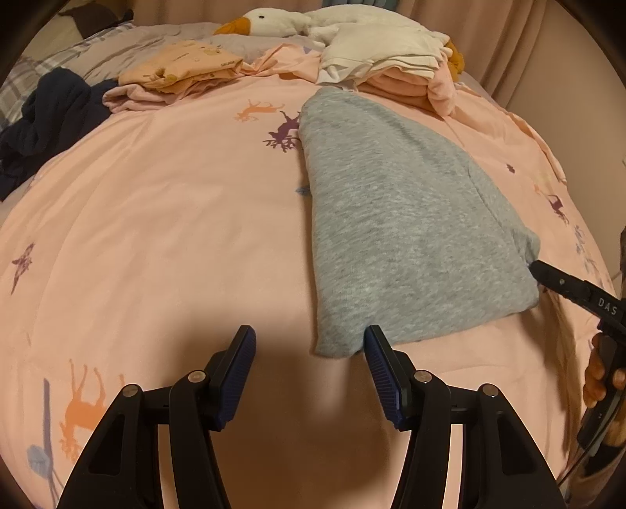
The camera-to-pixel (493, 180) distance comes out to 30 centimeters.
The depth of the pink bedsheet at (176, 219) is 16 centimeters.
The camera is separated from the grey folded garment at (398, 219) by 12 centimeters.
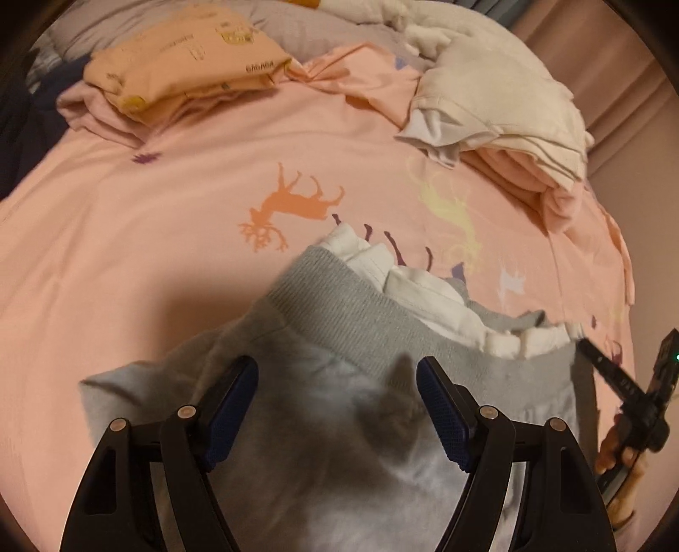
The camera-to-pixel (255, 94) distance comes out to 21 centimeters.
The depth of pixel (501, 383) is 15 centimeters.
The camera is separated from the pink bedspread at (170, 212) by 14 centimeters.
